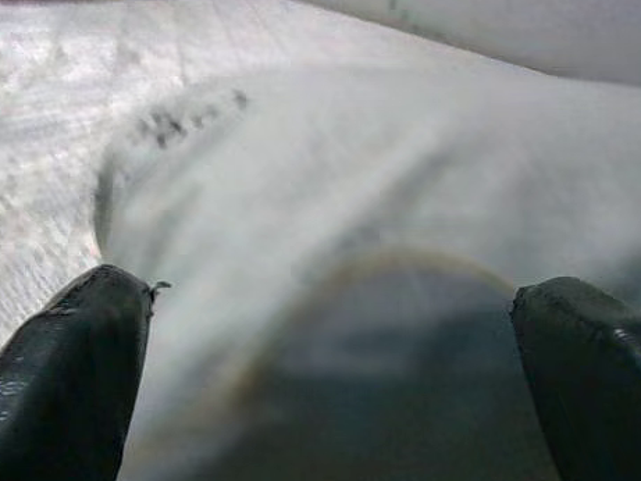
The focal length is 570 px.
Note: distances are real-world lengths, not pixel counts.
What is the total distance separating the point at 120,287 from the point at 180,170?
0.171m

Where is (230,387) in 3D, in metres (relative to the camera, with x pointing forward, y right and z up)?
(0.160, -0.026, -0.042)

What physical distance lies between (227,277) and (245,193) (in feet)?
0.159

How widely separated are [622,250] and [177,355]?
6.89 inches

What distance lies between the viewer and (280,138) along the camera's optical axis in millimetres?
255

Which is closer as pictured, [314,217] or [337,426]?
[337,426]

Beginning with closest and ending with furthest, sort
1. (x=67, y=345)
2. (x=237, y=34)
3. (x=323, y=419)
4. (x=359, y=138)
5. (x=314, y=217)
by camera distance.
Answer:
1. (x=67, y=345)
2. (x=323, y=419)
3. (x=314, y=217)
4. (x=359, y=138)
5. (x=237, y=34)

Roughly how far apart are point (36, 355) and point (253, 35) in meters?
1.099

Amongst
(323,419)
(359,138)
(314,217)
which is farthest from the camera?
(359,138)

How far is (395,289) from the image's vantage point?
190 mm

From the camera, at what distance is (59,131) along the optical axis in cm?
56.1

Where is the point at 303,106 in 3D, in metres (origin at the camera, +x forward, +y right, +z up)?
(0.277, -0.008, 0.064)

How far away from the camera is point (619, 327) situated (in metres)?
0.077

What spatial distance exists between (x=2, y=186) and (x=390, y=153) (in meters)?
0.352

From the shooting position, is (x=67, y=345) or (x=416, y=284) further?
(x=416, y=284)

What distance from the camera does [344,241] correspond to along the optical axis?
0.199m

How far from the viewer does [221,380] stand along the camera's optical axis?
161mm

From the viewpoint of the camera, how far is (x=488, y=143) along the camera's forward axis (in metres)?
0.257

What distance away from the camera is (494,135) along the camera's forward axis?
26.2 centimetres

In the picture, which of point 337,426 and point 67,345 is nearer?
point 67,345

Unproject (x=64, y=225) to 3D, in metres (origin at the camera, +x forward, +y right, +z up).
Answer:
(0.417, -0.192, 0.011)

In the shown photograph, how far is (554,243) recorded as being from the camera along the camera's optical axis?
223mm

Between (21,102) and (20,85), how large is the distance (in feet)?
0.180
